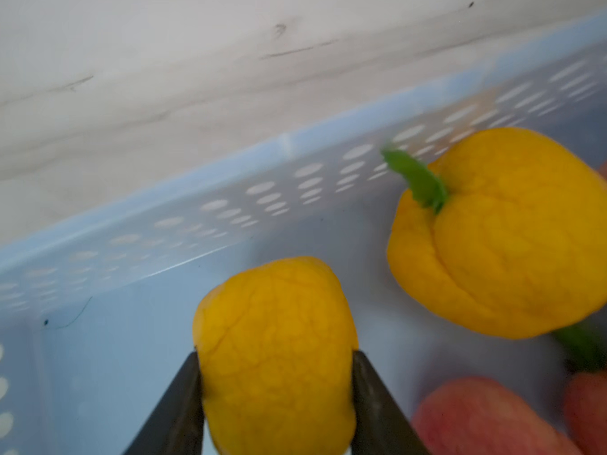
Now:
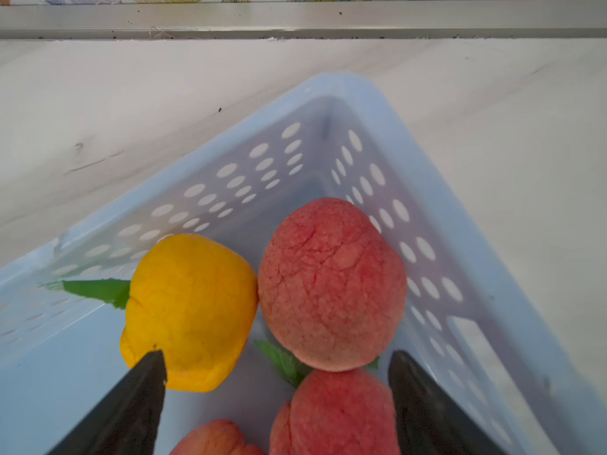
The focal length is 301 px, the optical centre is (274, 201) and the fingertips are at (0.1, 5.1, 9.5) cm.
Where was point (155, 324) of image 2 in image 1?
[546, 228]
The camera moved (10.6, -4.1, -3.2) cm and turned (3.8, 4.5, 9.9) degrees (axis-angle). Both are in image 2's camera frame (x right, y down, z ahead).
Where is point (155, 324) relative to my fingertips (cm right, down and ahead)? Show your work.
Match in image 1: (546, 228)
Lens distortion: small
Without the rotation = (546, 228) rotated by (-3.8, -4.5, -9.9) degrees = (509, 203)
Disparity in x = 509 - 155 = 354 px
Pixels from centre = 509 - 274 = 235 px
Depth = (focal length · move right - pixels from centre · move ahead) / disparity = (301 · 10.6 - 235 · (-3.2)) / 354 = (3190.6 - (-752)) / 354 = 3942.6 / 354 = 11.1 cm
Right of the camera ≈ -4.4 cm
Down from the camera ≈ 4.3 cm
From the fingertips = (right, down, depth) - fingertips = (-4.4, 4.3, 11.1) - (0.1, 5.1, 9.5) = (-4.5, -0.8, 1.6) cm
Would closing now pinch that exact spot? no
